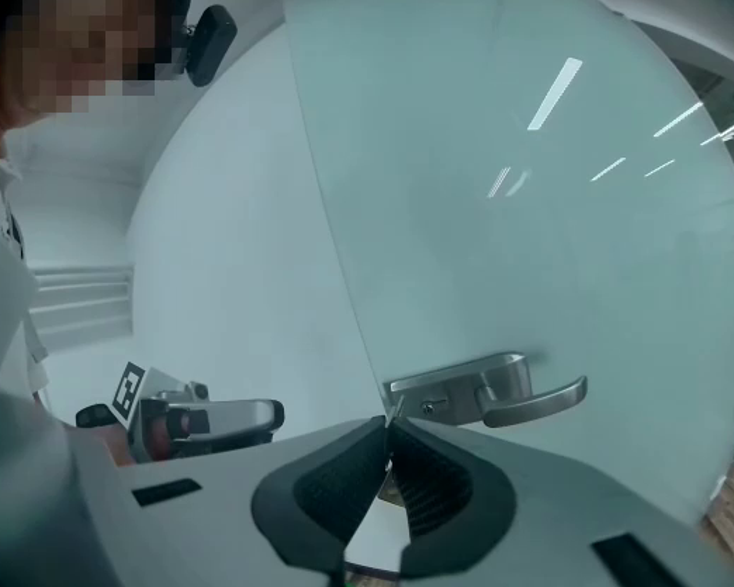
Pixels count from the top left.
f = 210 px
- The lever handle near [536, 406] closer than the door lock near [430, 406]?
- yes
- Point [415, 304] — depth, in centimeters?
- 24.3 centimeters
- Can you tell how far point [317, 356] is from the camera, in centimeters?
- 33.1 centimeters
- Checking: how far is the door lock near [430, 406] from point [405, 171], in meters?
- 0.296 meters
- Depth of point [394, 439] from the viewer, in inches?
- 3.5 inches
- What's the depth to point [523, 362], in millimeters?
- 192 millimeters
